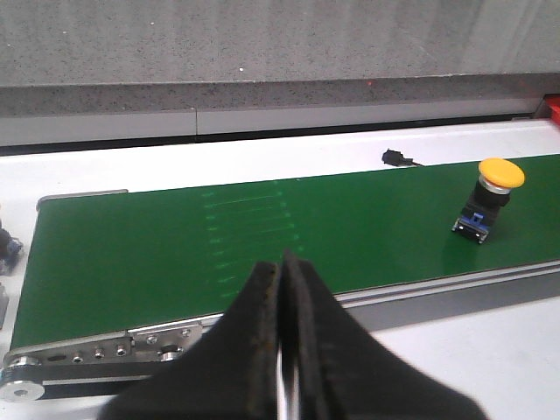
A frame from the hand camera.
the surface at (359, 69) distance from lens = 0.611 m.
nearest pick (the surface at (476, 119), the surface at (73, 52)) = The surface at (73, 52).
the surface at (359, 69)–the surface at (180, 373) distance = 0.596 m.
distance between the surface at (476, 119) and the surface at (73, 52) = 0.621 m.
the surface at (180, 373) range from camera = 0.064 m.
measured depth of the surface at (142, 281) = 0.343 m.
